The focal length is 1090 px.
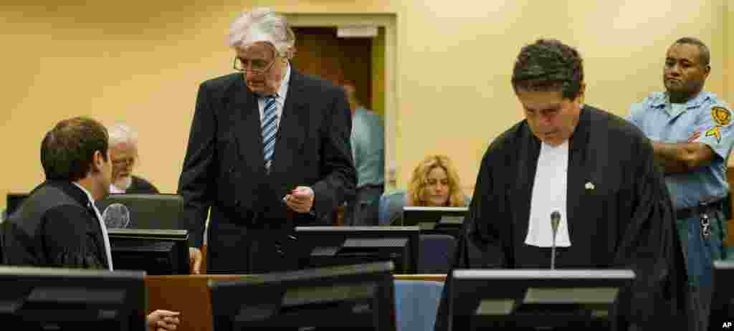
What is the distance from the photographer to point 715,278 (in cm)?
237

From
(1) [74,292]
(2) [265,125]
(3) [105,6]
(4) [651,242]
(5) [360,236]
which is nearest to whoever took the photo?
(1) [74,292]

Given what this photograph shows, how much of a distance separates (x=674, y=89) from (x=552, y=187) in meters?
2.66

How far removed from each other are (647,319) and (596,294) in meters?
0.60

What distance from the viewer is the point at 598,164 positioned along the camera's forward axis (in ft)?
10.3

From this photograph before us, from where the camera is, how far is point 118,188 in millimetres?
6188

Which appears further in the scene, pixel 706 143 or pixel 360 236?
pixel 706 143

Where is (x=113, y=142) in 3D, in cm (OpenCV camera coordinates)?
(-138, -12, 595)

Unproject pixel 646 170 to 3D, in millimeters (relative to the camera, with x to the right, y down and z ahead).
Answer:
(787, 13, 3080)

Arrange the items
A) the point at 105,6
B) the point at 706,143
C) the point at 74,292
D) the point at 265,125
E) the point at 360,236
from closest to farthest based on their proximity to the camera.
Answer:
the point at 74,292 → the point at 360,236 → the point at 265,125 → the point at 706,143 → the point at 105,6

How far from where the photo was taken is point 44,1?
8477mm

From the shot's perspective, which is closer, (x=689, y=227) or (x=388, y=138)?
(x=689, y=227)

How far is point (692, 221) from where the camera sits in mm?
5445

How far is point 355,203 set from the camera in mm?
8742

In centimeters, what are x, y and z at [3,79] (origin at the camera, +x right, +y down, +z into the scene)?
(-283, -67, 852)

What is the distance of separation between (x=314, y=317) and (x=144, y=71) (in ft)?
21.2

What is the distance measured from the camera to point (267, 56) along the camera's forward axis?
4.23 m

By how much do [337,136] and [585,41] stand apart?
181 inches

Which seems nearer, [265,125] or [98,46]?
[265,125]

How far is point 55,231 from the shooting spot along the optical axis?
325cm

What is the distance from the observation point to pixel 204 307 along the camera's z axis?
12.1 ft

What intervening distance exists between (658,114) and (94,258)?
11.1ft

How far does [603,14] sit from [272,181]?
4.95m
